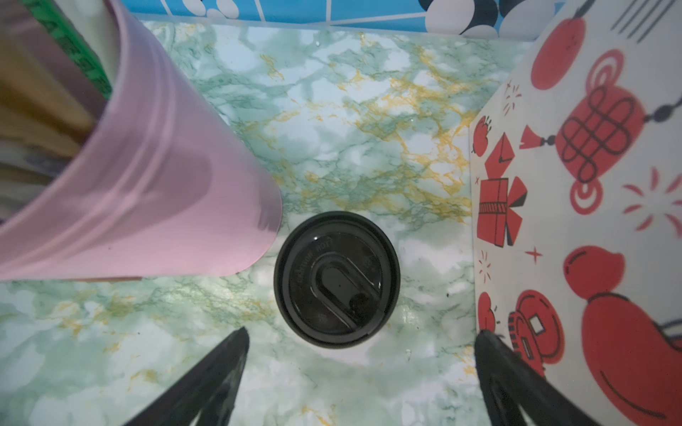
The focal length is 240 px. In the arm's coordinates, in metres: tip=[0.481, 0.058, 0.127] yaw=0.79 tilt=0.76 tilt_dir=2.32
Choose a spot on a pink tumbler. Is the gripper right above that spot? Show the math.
Pink tumbler: pixel (147, 177)
Where the gripper would land: (351, 322)
Gap right in the image: about -0.075 m
Gap up in the image: about 0.054 m
Image right, in the arm's axes = (cos(yaw), sin(yaw)) = (cos(0.79), sin(0.79)) = (0.704, 0.710)
Image up, in the arm's axes = (-sin(yaw), cos(yaw)) = (-0.710, 0.704)
Move = gap right * image right + gap up * image up = -0.075 * (0.704, 0.710) + 0.054 * (-0.710, 0.704) = (-0.091, -0.015) m
Goal = tip + move = (0.481, 0.058) + (-0.091, -0.015) = (0.390, 0.043) m
Distance to move = sqrt((-0.091)^2 + (-0.015)^2) = 0.092 m
Lined up (within 0.02 m)? 0.092 >= 0.02, so no
